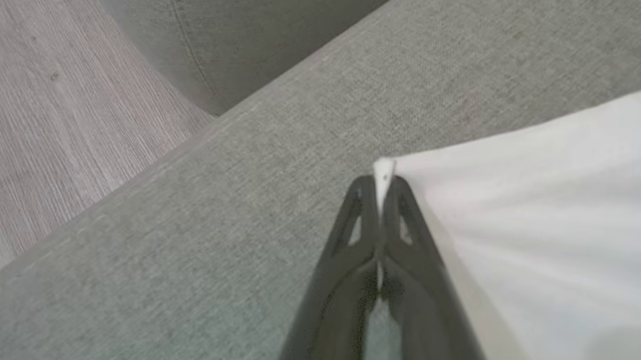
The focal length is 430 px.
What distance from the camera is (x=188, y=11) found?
0.275 meters

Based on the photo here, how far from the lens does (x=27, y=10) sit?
62.3 centimetres

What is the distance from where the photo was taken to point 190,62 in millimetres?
315

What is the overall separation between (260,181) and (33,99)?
1.864 feet

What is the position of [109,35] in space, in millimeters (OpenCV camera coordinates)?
(-278, -192, 595)

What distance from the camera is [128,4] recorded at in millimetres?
292

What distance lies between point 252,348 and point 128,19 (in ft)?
0.899

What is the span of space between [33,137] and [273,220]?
55.2 cm

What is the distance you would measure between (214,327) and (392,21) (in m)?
0.118

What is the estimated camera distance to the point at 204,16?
10.90 inches

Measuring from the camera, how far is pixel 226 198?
139 mm

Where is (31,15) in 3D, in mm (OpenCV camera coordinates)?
(-395, -226, 620)

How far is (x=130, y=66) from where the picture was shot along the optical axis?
22.77 inches

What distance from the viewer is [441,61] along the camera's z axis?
144mm

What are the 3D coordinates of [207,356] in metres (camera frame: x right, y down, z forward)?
(-0.029, 0.045, 0.118)

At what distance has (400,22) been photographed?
15.6cm

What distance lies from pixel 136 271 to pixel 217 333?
3.3 centimetres

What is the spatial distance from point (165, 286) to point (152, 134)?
0.451 m
